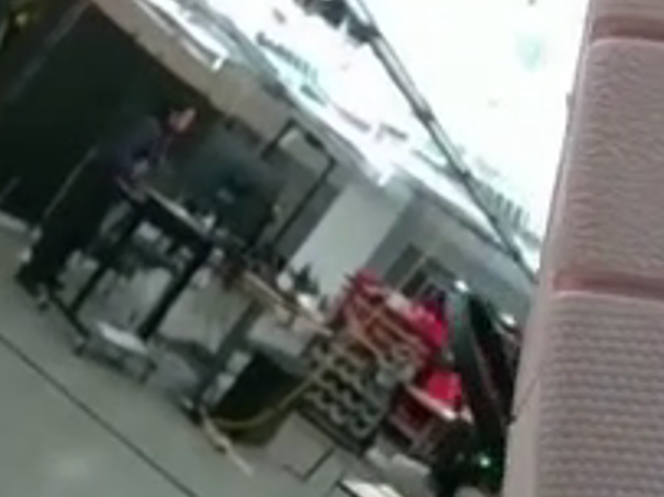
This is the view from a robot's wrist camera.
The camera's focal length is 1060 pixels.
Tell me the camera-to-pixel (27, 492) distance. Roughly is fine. roughly 4.0 m
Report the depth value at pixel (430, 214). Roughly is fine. roughly 5.1 m
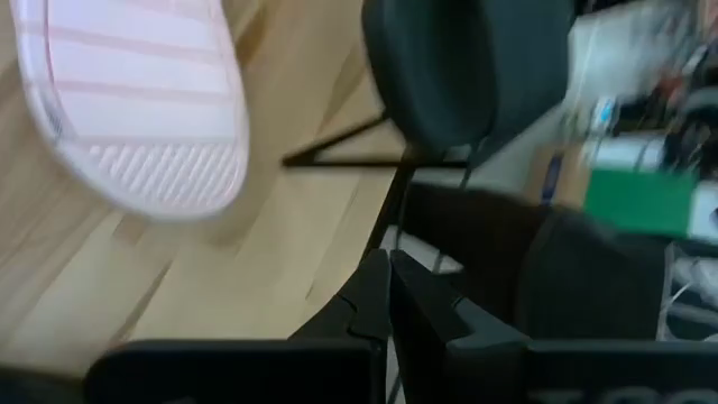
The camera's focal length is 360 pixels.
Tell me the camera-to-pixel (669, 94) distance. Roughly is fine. roughly 3.0 m
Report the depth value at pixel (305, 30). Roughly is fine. roughly 0.3 m
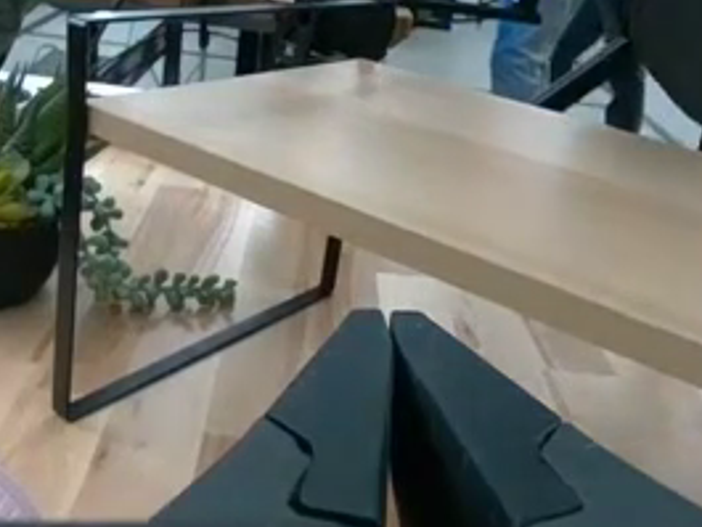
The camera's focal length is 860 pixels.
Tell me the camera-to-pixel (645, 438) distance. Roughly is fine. roughly 0.5 m
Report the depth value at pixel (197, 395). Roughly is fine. roughly 0.4 m
